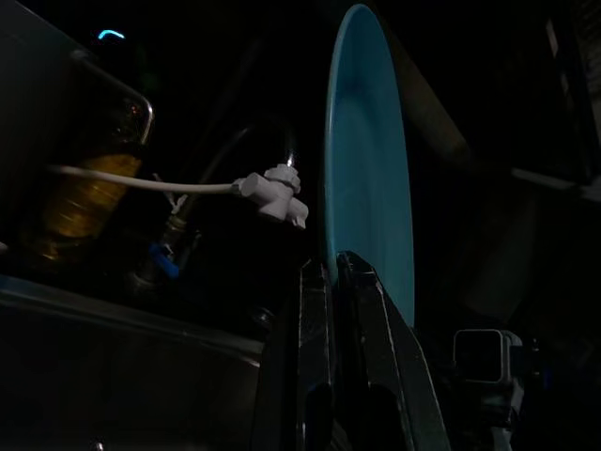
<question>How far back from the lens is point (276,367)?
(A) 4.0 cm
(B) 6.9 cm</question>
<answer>(B) 6.9 cm</answer>
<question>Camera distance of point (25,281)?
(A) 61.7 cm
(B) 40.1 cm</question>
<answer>(B) 40.1 cm</answer>
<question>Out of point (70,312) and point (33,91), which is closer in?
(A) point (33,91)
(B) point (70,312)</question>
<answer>(A) point (33,91)</answer>
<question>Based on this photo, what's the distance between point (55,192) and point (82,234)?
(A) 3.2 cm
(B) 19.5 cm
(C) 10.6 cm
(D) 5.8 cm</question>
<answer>(D) 5.8 cm</answer>
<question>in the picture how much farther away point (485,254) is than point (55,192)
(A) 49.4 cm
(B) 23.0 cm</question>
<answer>(A) 49.4 cm</answer>
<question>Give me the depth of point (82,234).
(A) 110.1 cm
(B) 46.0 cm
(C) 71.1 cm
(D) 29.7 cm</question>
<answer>(B) 46.0 cm</answer>
